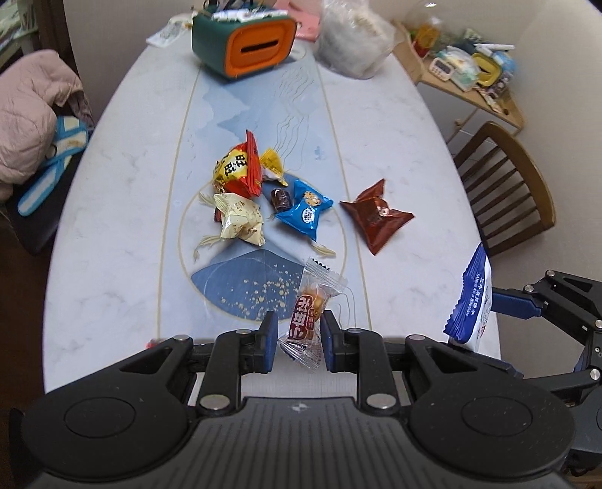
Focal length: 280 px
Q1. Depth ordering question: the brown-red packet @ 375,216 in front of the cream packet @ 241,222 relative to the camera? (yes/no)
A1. No.

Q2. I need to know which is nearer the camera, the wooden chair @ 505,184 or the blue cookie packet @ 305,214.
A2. The blue cookie packet.

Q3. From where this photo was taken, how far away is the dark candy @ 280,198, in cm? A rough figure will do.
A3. 41 centimeters.

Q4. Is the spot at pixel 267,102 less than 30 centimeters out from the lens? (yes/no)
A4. No.

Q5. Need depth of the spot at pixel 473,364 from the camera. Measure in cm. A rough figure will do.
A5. 7 centimeters.

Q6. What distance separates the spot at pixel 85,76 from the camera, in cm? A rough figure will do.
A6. 79 centimeters.

